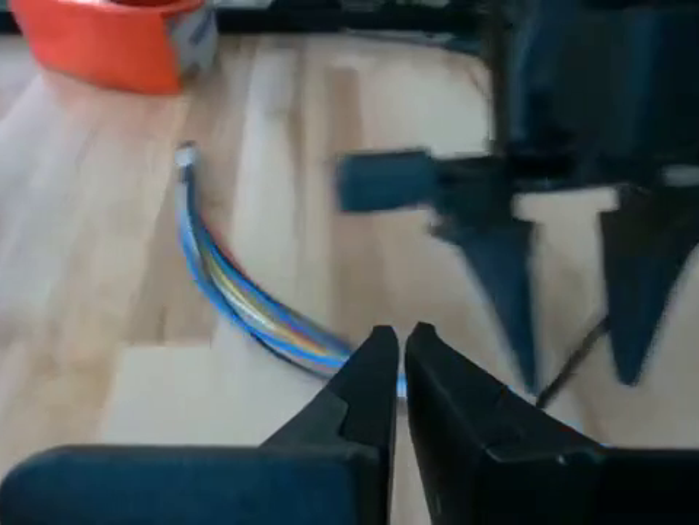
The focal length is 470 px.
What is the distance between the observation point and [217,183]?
11.56 inches

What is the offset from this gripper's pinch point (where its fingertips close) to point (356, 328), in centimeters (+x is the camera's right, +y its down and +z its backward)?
(-0.8, 1.2, -11.9)

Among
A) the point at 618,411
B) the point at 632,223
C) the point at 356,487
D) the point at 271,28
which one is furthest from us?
the point at 271,28

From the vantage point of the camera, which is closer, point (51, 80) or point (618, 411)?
point (618, 411)

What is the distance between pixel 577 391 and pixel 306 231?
15.9 cm

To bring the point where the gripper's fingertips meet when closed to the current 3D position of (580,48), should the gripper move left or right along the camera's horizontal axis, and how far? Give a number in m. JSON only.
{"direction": "right", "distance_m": 0.057}

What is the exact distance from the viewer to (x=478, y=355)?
0.220 metres

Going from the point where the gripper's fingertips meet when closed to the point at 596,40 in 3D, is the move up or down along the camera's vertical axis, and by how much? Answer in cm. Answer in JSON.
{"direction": "up", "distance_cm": 8.2}

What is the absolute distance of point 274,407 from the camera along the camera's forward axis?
20.1 cm

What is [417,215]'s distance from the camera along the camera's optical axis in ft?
0.918

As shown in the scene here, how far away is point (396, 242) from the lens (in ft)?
0.871

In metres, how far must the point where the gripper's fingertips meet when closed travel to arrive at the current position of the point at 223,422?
0.118

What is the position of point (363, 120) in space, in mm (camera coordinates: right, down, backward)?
(10, -103, -342)

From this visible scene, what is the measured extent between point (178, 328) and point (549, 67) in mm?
189

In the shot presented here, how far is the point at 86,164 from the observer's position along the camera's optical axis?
302 millimetres

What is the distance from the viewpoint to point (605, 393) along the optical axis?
0.688ft

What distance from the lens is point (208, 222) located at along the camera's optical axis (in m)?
0.272

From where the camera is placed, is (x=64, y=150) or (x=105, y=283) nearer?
(x=105, y=283)

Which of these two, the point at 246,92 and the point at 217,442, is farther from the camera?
the point at 246,92

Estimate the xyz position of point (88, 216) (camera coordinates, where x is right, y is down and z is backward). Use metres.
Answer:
(-0.151, -0.026, -0.272)

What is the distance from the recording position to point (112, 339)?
0.221 meters

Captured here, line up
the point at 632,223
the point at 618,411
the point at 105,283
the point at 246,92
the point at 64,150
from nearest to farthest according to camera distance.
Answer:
the point at 632,223 → the point at 618,411 → the point at 105,283 → the point at 64,150 → the point at 246,92

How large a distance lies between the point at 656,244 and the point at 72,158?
0.327 metres

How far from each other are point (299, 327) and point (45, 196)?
7.15 inches

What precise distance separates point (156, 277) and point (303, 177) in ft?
0.356

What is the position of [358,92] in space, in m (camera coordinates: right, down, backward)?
(0.007, -0.131, -0.366)

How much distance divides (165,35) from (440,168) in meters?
0.278
